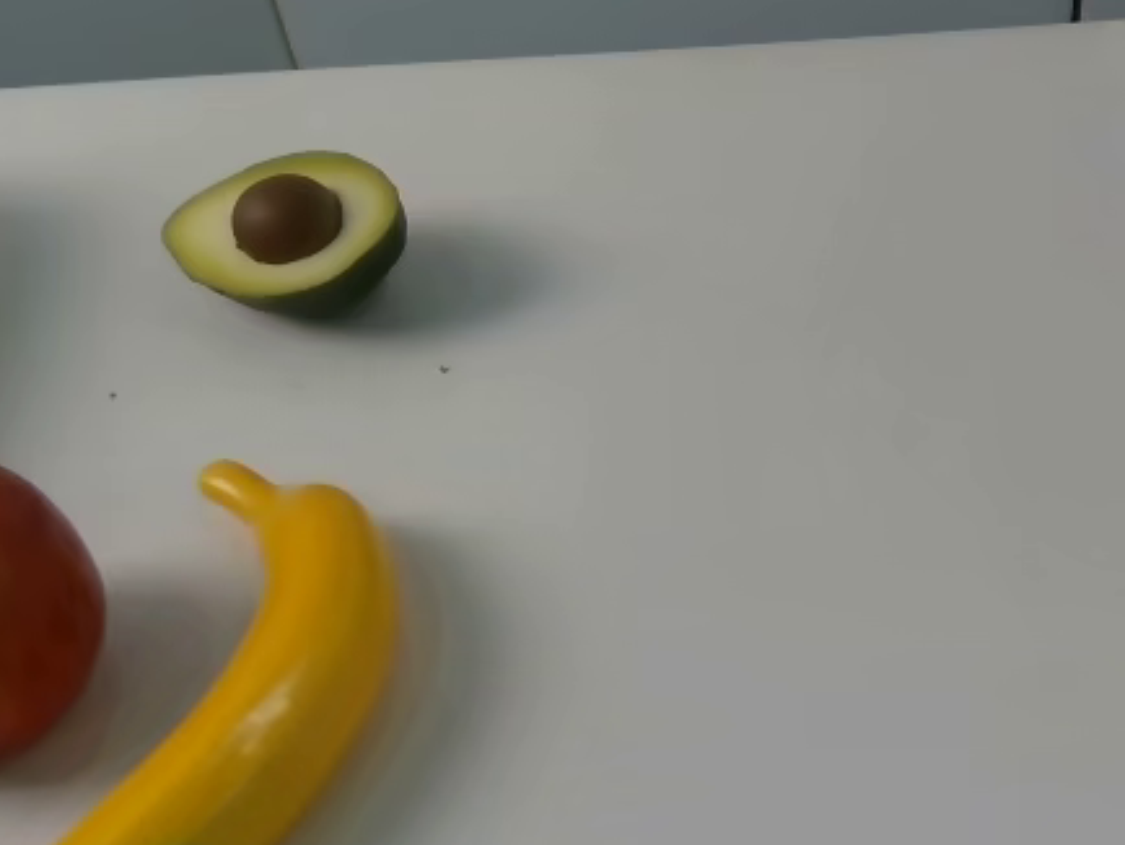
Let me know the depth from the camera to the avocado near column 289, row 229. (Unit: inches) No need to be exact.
Around 21 inches
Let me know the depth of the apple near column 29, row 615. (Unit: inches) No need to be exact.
Around 16 inches
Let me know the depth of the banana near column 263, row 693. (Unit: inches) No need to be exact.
Around 16 inches
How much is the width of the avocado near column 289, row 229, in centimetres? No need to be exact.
Around 8 centimetres
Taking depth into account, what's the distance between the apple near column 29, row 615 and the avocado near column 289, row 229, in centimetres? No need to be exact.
Around 17 centimetres
